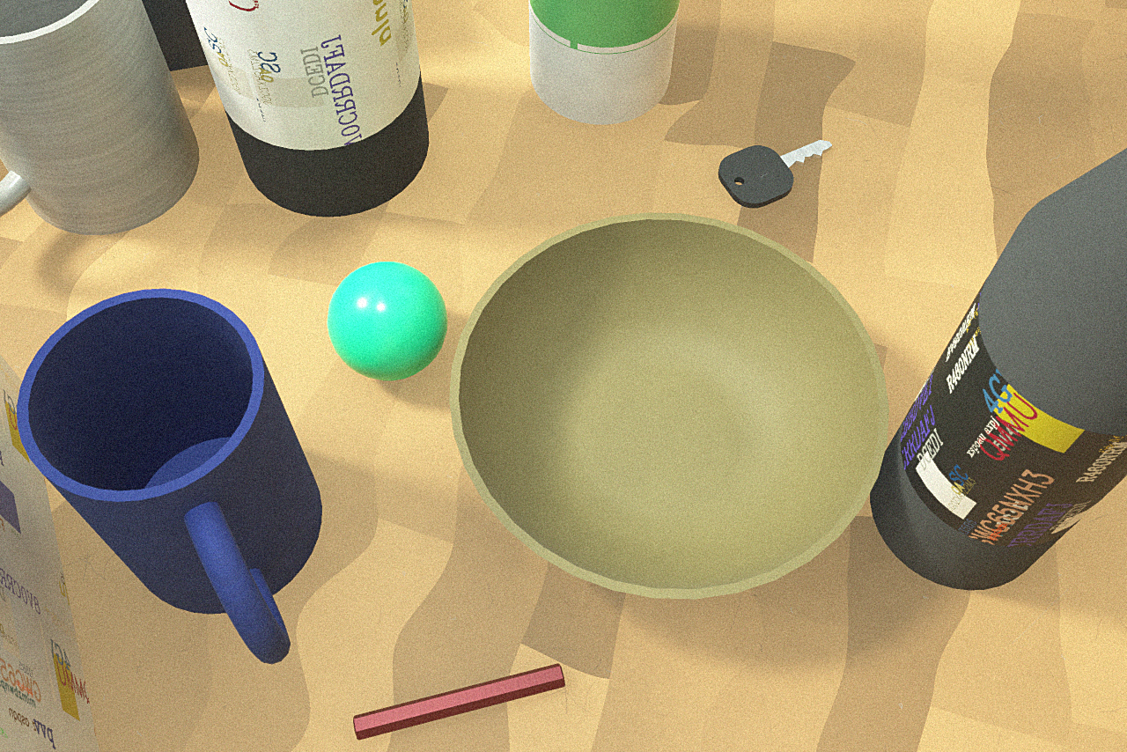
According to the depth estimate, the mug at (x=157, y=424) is 38 centimetres from the camera.
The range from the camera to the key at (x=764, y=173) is 46 centimetres.
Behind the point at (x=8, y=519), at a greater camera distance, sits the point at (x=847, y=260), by 11 centimetres.
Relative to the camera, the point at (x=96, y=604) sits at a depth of 37 centimetres.
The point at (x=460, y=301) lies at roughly 43 centimetres from the camera.
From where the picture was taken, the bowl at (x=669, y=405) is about 41 centimetres away.
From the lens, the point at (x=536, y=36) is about 46 centimetres away.
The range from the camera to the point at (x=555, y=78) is 47 centimetres.
